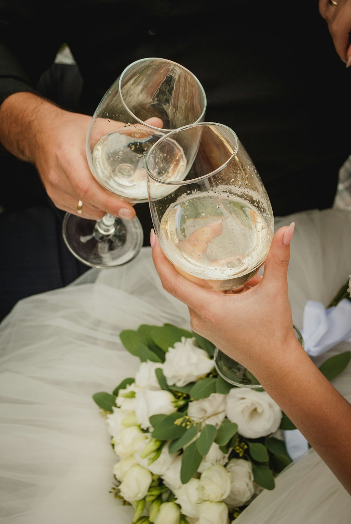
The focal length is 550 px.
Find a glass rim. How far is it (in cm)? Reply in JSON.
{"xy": [198, 177], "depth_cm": 39.0}
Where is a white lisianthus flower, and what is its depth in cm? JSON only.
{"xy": [253, 412], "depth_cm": 46.6}
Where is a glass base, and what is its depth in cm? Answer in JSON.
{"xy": [239, 370], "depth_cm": 49.0}
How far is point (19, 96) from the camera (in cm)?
62.1
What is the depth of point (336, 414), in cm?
39.6
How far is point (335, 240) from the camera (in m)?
0.620
